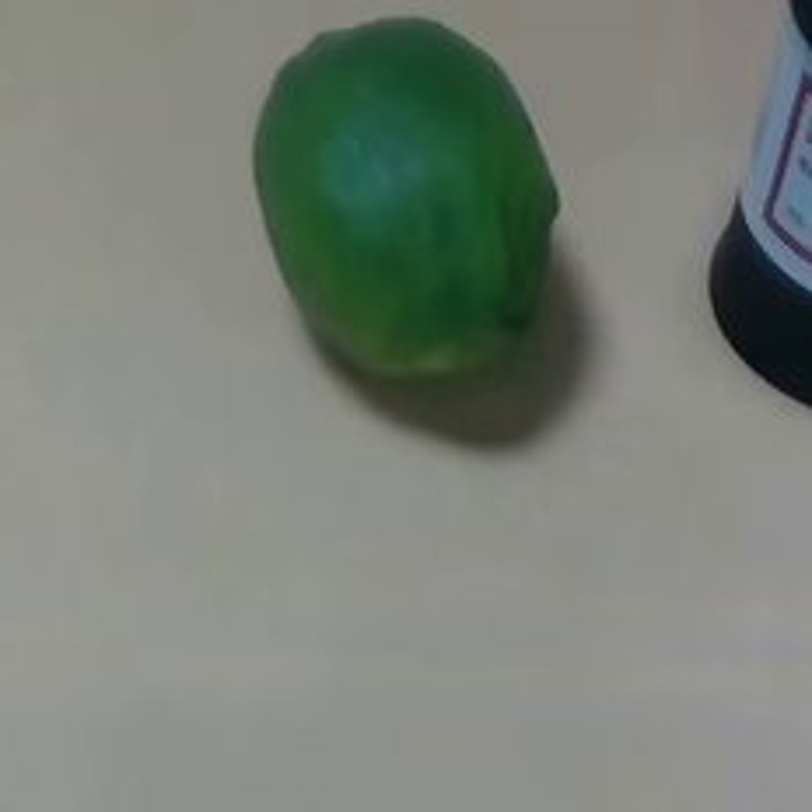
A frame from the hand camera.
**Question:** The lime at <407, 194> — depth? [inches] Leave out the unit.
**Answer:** 16.0

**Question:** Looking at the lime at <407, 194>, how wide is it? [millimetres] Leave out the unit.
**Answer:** 56

